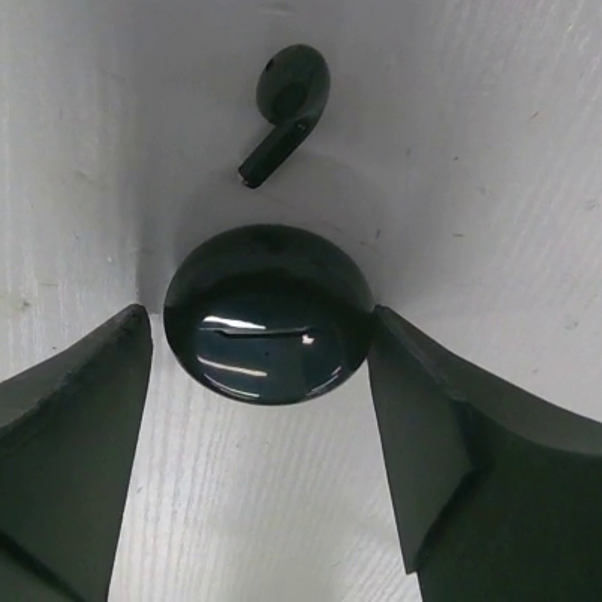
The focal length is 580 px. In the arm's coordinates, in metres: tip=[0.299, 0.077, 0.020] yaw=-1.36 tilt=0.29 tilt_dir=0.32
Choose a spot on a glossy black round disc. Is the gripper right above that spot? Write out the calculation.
Glossy black round disc: at (267, 303)
Going straight down, the gripper lands at: (258, 315)
Error right in the picture ≈ 0.003 m
Error up in the picture ≈ 0.018 m
Picture right, in the arm's axes = (cos(yaw), sin(yaw)) = (cos(-1.36), sin(-1.36)) = (0.209, -0.978)
Picture up, in the arm's axes = (-sin(yaw), cos(yaw)) = (0.978, 0.209)
Move = error right × picture right + error up × picture up = 0.003 × (0.209, -0.978) + 0.018 × (0.978, 0.209) = (0.018, 0.001) m
New position = tip + move = (0.299, 0.077) + (0.018, 0.001) = (0.317, 0.078) m
Distance to move = √(0.018² + 0.001²) = 0.018 m
Lined up (within 0.02 m)? 0.018 < 0.02, so yes
